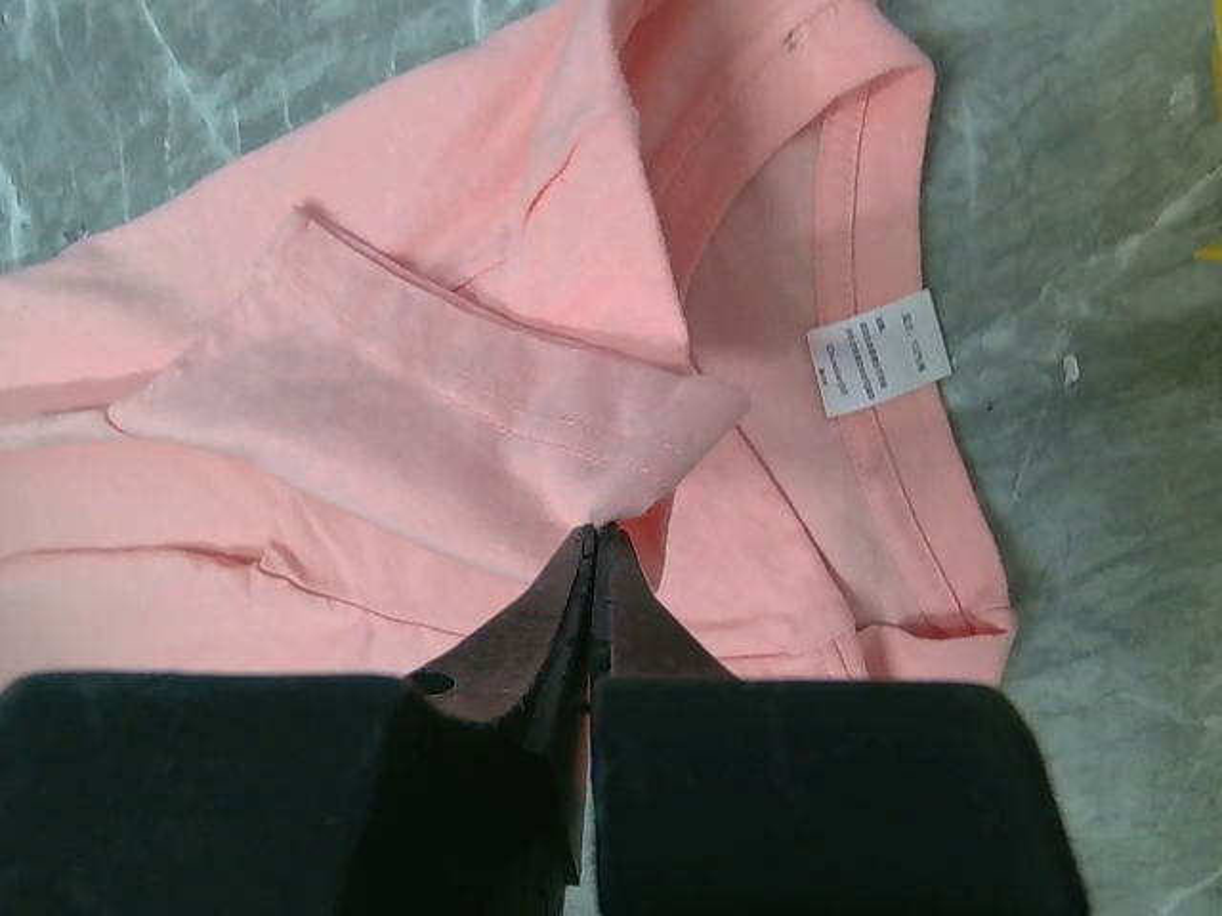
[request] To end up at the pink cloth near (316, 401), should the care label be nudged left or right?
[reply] left
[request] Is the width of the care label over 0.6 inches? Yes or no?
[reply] yes
